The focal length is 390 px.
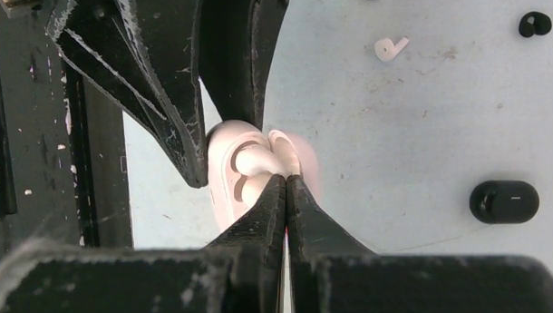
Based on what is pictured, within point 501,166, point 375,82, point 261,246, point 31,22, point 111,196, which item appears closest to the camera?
point 261,246

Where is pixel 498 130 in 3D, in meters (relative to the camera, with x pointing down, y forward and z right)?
(-0.024, 0.350, 0.203)

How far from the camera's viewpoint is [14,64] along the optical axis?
0.846 feet

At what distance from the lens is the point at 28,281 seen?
35 mm

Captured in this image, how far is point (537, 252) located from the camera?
0.385 m

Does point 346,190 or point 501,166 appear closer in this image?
point 346,190

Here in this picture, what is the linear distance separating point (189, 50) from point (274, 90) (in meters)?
0.188

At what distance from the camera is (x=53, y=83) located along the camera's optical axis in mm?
265

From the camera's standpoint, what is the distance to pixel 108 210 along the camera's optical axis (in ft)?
0.962

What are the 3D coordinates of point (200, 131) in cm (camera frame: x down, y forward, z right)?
(-0.9, 14.3, -2.7)

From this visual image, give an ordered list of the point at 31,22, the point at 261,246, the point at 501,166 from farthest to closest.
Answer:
1. the point at 501,166
2. the point at 31,22
3. the point at 261,246

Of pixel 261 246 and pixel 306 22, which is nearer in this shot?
pixel 261 246

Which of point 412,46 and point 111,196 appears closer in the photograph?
point 111,196

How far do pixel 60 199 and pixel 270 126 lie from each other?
159 mm

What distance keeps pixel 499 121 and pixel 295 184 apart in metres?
0.298

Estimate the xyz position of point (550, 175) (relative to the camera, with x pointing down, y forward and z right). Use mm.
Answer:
(19, 372, 268)

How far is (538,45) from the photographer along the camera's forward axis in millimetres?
343

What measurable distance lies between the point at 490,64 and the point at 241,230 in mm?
330

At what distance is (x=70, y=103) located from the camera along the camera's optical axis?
27.1 cm

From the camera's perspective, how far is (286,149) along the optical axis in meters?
0.152

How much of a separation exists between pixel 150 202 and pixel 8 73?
0.128 meters

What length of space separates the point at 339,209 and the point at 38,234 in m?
0.227

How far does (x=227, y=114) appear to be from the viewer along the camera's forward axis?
0.169m
